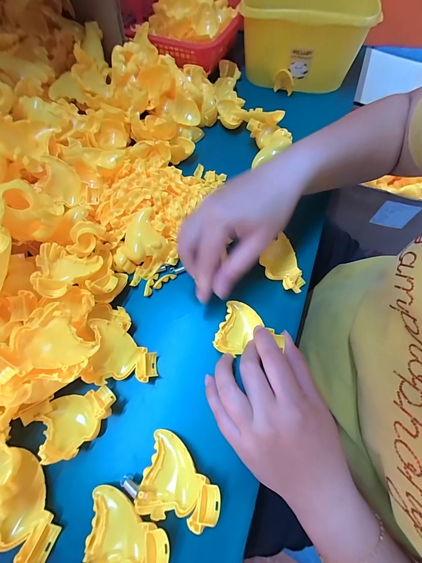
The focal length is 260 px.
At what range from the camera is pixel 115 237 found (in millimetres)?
311

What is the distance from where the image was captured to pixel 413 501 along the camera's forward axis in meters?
0.167

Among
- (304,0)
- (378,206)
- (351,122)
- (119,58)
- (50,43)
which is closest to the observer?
(351,122)

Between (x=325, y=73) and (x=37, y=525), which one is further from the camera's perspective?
(x=325, y=73)

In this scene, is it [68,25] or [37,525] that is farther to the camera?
[68,25]

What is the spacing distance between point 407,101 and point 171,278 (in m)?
0.336

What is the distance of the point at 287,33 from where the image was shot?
0.386m

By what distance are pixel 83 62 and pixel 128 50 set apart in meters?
0.069

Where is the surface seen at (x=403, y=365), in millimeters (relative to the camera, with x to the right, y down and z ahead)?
(151, 66, 204)

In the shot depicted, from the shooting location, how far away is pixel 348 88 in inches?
19.07

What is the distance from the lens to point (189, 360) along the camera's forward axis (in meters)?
0.286

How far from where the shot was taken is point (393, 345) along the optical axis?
0.706 ft

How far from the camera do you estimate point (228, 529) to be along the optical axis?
0.205 metres

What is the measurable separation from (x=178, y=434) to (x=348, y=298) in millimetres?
256

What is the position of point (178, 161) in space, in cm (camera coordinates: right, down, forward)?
(-4.8, -17.7, 38.1)

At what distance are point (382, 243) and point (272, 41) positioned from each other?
2.378 feet

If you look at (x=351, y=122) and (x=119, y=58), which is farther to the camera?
(x=119, y=58)

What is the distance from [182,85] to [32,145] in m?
0.219

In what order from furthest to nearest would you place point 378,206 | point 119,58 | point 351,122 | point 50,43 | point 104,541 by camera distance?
point 378,206 > point 50,43 > point 119,58 > point 351,122 > point 104,541

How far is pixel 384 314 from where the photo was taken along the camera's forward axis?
234 millimetres

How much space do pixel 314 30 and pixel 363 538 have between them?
0.582m

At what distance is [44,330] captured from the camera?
8.88 inches

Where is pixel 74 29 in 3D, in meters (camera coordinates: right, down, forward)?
(-0.206, -0.379, 0.391)
